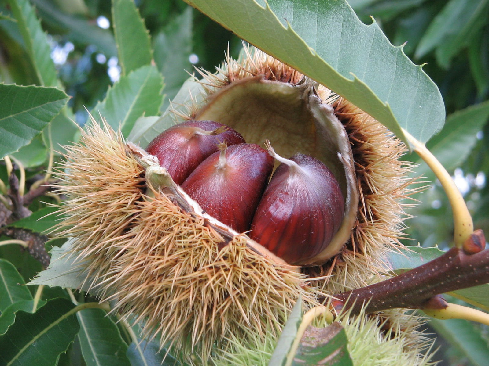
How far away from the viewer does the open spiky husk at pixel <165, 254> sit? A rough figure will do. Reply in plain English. 152 mm.
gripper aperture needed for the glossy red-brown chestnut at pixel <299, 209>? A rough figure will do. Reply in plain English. Looks like 29 mm.
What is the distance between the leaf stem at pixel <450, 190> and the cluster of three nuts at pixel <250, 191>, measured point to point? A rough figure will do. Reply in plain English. It comes to 52 mm.
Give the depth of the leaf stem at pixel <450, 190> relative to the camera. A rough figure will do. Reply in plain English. The camera is 154 mm from the leaf stem at pixel <450, 190>.
